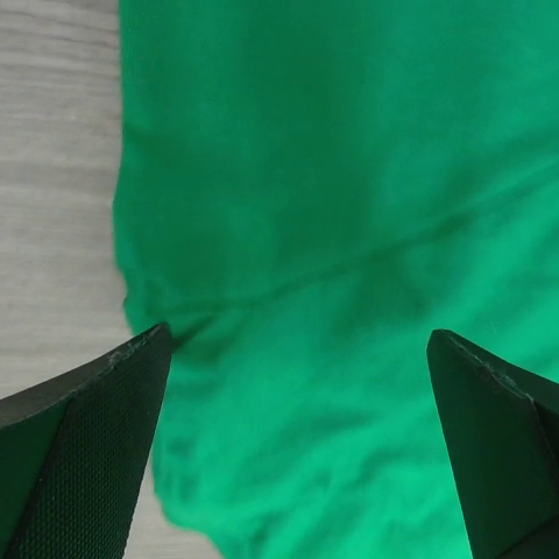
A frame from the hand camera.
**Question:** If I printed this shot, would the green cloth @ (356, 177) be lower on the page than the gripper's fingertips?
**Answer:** no

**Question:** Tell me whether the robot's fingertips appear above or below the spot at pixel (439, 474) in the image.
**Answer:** above

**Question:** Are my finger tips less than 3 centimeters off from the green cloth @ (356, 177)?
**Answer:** no

